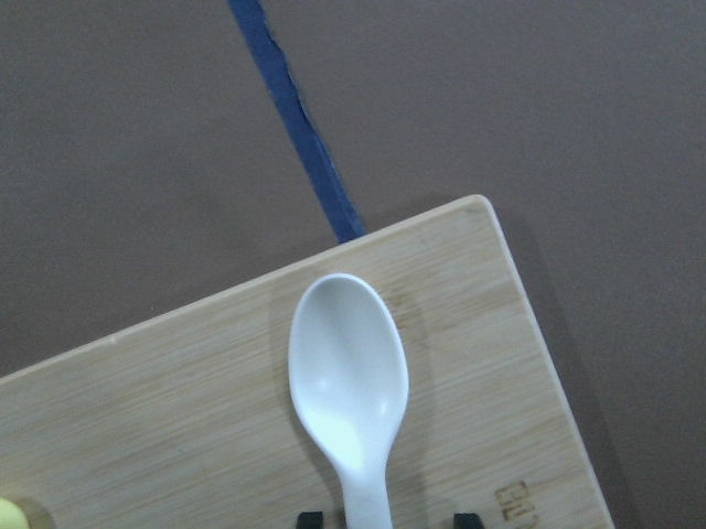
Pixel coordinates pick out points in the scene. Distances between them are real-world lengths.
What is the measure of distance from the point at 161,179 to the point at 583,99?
0.143 m

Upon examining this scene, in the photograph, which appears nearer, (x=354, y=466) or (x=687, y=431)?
(x=354, y=466)

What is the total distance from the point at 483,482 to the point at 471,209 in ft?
0.271

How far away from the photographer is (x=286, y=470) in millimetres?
154

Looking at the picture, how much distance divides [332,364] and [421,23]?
11.5 centimetres

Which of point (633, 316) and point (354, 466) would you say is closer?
point (354, 466)

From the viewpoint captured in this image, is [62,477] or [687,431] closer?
[62,477]

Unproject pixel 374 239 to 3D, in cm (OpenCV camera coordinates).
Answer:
(0.6, -0.8, 15.5)

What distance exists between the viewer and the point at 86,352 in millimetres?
154

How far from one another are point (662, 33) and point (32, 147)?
214 millimetres

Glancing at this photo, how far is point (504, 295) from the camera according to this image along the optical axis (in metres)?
0.156

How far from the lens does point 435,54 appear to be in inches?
6.73

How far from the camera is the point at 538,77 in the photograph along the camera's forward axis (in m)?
0.172

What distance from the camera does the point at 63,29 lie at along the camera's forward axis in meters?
0.168

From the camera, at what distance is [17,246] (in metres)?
0.168

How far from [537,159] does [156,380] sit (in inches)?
5.56

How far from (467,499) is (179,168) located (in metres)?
0.139

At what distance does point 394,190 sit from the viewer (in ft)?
0.560

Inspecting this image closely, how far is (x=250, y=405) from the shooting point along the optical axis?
154mm

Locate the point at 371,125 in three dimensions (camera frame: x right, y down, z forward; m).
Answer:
(0.006, -0.047, 0.171)

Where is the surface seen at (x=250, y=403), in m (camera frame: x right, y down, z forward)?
(-0.031, 0.041, 0.154)
